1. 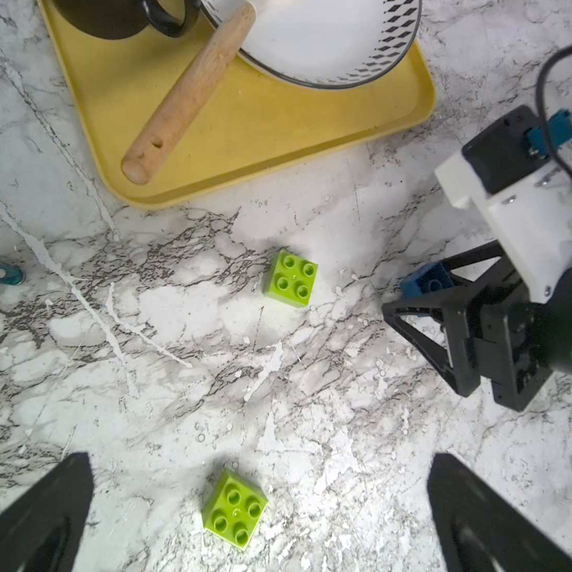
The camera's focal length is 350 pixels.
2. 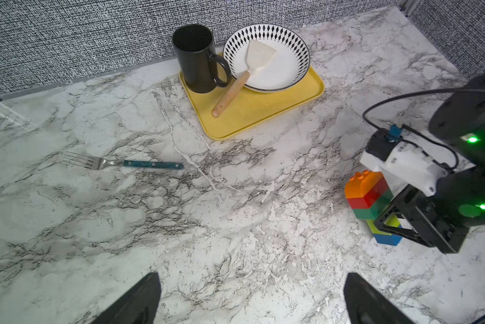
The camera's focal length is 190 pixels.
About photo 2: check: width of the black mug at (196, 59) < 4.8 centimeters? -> no
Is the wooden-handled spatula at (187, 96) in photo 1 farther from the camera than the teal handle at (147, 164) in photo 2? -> no
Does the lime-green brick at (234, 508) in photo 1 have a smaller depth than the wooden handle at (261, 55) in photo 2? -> yes
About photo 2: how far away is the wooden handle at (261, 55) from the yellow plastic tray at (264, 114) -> approx. 15.8 centimeters
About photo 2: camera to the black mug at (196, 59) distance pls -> approx. 36.6 centimeters
